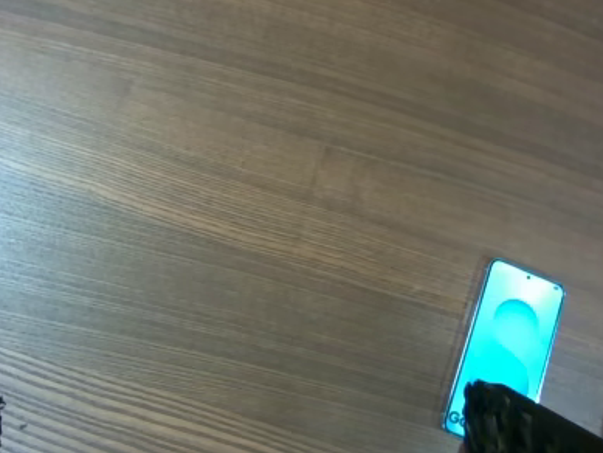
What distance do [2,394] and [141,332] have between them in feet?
0.346

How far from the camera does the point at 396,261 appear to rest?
421 millimetres

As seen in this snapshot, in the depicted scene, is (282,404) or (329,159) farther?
(329,159)

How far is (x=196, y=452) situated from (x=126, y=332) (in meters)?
0.101

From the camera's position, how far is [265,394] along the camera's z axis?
1.238ft

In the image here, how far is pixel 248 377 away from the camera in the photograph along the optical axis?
37.6cm

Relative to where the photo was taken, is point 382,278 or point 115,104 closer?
point 115,104

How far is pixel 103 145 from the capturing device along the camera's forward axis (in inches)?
14.76

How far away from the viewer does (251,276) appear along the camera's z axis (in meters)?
0.389

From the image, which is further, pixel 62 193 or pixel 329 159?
pixel 329 159

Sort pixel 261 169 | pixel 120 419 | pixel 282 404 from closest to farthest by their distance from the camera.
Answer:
pixel 120 419 < pixel 282 404 < pixel 261 169

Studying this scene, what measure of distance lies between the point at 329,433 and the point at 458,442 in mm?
105

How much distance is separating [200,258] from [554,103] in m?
0.350

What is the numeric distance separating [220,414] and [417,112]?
297 mm

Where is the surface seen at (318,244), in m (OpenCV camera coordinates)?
(0.012, 0.014, 0.406)

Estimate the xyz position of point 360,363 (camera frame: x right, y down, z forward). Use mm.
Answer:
(45, 107, 400)

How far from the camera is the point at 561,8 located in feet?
1.649

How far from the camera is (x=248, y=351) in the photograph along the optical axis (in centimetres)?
37.9

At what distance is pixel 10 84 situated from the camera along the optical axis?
0.364 m

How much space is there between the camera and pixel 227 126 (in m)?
0.403

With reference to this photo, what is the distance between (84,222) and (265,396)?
0.189m

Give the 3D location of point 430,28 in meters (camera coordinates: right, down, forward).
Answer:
(0.113, -0.177, 0.464)

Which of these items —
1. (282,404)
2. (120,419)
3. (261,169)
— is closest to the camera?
(120,419)
